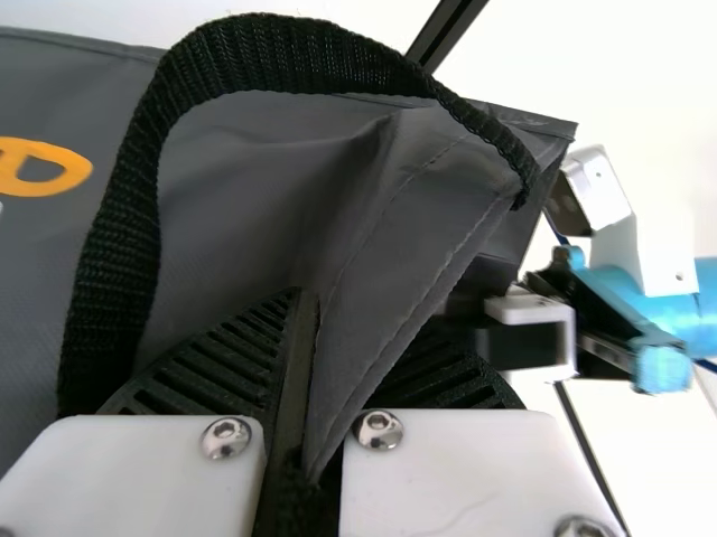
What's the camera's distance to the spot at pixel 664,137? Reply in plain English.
From the lens, the spot at pixel 664,137 is about 605 millimeters away.
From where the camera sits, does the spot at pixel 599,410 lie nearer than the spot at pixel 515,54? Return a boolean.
False
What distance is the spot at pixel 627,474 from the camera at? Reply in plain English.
Measured from the camera, the spot at pixel 627,474 is 486 millimeters away.
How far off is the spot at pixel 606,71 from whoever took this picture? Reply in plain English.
Seen from the camera, the spot at pixel 606,71 lies at a depth of 487 millimeters.
